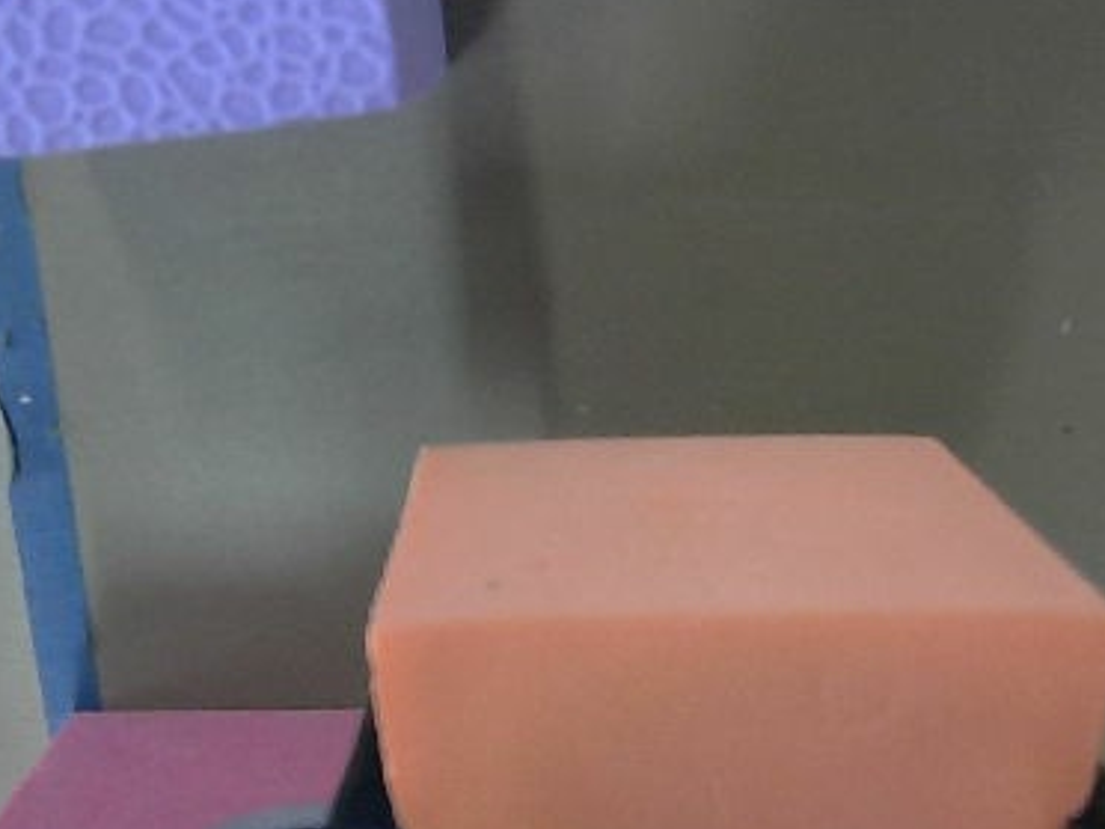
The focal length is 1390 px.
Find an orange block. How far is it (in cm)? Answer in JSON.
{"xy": [744, 711], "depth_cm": 11.6}
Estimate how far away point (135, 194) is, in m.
0.215
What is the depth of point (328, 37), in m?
0.146
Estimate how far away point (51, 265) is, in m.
0.218
